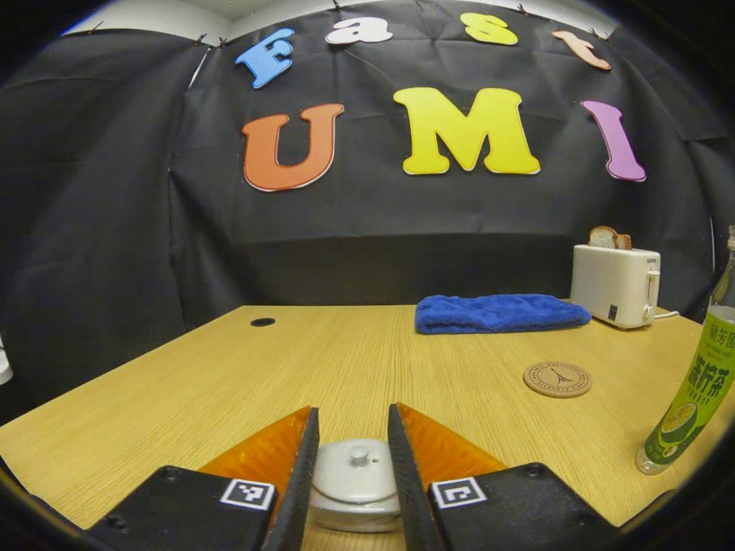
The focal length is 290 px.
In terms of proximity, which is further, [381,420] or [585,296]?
[585,296]

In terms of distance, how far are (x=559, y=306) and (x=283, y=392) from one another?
46.5 cm

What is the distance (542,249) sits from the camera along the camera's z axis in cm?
53.6

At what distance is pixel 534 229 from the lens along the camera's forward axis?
53.2cm

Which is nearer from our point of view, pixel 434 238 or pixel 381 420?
pixel 381 420

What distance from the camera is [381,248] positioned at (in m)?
0.599

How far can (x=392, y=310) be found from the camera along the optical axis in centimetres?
58.2

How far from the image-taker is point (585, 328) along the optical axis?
14.67 inches

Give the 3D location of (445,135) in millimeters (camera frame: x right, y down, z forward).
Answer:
(178, -355, 547)

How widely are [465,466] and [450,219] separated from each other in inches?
21.76

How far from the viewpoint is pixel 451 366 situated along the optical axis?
32.1 cm

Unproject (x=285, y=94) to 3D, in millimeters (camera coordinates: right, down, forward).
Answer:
(-219, -590, 627)

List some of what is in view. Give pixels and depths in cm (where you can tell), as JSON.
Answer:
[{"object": "white toaster", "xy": [616, 284]}, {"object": "uncapped water bottle", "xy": [701, 369]}, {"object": "folded blue towel", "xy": [499, 313], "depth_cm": 44.2}, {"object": "small white teapot lid", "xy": [355, 476], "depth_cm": 9.0}, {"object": "wooden table", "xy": [279, 369], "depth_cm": 32.8}, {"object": "round coaster", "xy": [557, 380], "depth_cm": 24.0}]

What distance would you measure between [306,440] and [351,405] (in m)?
0.155

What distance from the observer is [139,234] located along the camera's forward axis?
579 mm

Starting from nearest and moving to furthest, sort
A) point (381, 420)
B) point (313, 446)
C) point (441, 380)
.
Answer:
point (313, 446) < point (381, 420) < point (441, 380)

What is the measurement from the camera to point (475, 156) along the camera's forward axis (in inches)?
21.30

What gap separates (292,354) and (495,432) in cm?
29.0
